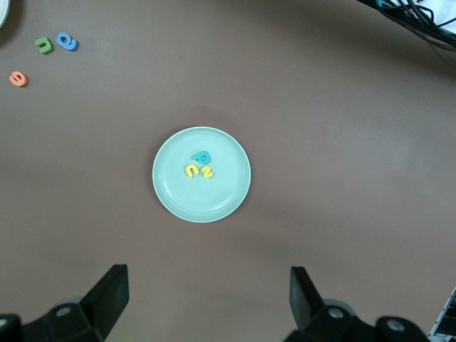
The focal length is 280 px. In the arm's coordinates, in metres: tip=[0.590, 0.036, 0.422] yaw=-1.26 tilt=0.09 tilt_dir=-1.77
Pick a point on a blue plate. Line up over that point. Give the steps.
Blue plate: at (206, 196)
Spot straight below the gripper: (205, 169)
Gap right in the image ≈ 0.001 m
Gap up in the image ≈ -0.059 m
Image right, in the arm's axes = (cos(yaw), sin(yaw)) = (cos(-1.26), sin(-1.26)) = (0.306, -0.952)
Image up, in the arm's axes = (-sin(yaw), cos(yaw)) = (0.952, 0.306)
Move = gap right × image right + gap up × image up = 0.001 × (0.306, -0.952) + (-0.059) × (0.952, 0.306) = (-0.056, -0.019) m
New position = tip + move = (0.590, 0.036) + (-0.056, -0.019) = (0.534, 0.017) m
Distance to move = √((-0.056)² + (-0.019)²) = 0.059 m
Lined up already (within 0.02 m)? 0.059 ≥ 0.02, so no
